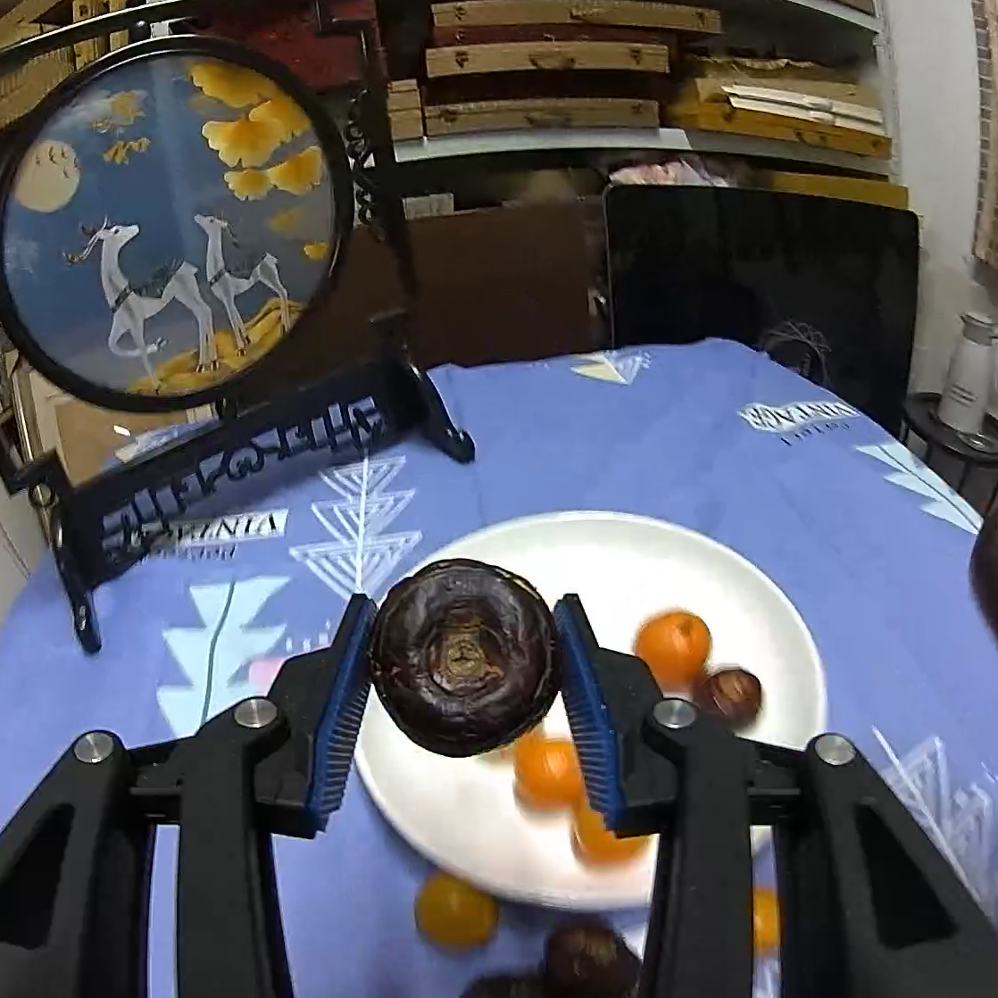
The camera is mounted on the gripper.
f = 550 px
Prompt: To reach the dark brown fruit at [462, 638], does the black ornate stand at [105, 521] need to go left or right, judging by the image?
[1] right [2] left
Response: [1]

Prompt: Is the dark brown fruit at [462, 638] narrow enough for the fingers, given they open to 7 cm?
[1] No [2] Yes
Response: [2]

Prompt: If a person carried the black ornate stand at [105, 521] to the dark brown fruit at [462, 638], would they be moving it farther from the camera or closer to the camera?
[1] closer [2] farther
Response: [1]

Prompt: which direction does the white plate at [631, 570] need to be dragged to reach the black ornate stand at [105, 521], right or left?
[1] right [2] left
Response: [2]

